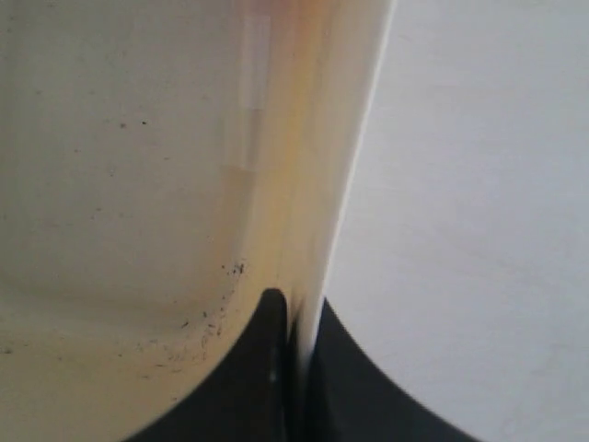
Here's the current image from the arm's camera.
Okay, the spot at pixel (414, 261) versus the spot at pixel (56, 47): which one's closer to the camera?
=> The spot at pixel (56, 47).
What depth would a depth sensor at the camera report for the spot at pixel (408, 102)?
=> 0.22 m.
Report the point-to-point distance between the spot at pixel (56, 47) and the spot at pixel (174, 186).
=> 0.08 m.
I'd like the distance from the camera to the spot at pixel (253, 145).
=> 0.21 m.
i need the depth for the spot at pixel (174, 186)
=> 0.21 m.
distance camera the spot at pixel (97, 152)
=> 0.21 m.
